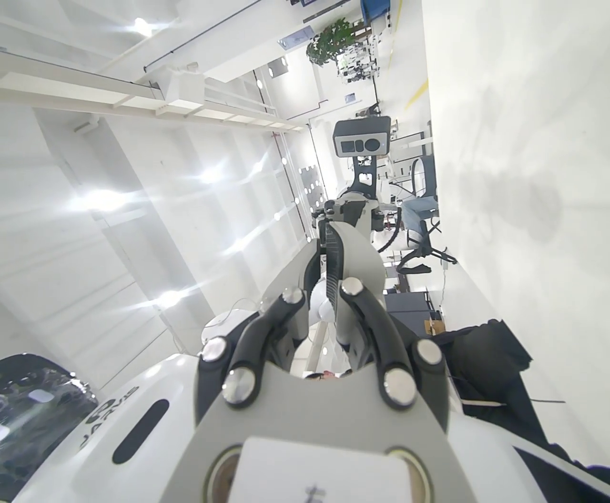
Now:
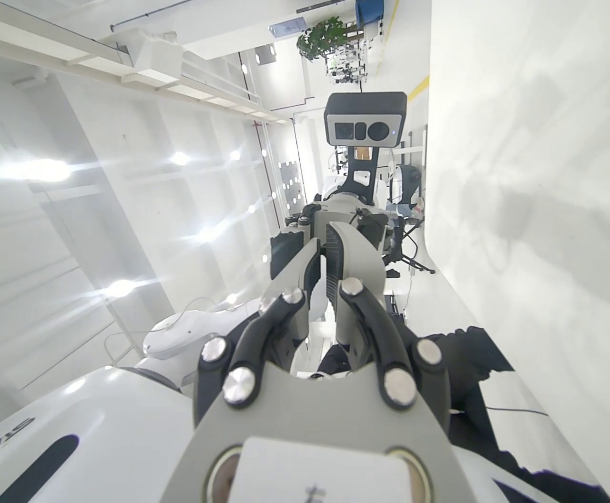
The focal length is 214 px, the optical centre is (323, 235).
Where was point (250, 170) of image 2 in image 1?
[273, 179]
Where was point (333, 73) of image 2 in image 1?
[345, 73]
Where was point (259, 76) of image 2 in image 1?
[274, 88]
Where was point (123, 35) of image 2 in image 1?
[154, 73]
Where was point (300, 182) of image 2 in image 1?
[321, 185]
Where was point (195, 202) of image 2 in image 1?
[225, 215]
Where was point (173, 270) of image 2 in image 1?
[212, 279]
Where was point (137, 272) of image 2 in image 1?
[182, 283]
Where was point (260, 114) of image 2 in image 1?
[278, 124]
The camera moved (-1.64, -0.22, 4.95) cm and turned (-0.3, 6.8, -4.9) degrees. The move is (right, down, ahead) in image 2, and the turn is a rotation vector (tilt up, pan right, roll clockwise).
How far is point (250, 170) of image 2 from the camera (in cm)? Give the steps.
In image 1: (273, 179)
Lens distortion: small
Corrected for the turn = (273, 179) rotated by (0.3, -6.8, 4.9) degrees = (251, 171)
Shift in x = 251 - 250 = 1 px, too small to triangulate
Depth by eye ≈ 639.7 cm
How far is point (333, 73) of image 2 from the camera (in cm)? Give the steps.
In image 1: (345, 73)
Lens distortion: small
Corrected for the turn = (345, 73) rotated by (0.3, -6.8, 4.9) degrees = (333, 74)
Shift in y = 74 - 73 = 1 px, too small to triangulate
Depth by eye ≈ 568.6 cm
